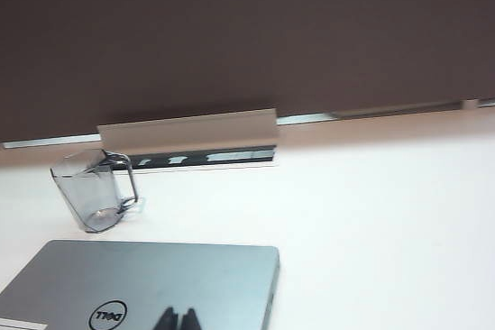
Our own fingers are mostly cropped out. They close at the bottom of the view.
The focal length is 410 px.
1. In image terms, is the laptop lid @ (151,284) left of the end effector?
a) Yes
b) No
a
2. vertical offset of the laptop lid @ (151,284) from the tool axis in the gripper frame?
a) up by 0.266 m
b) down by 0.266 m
b
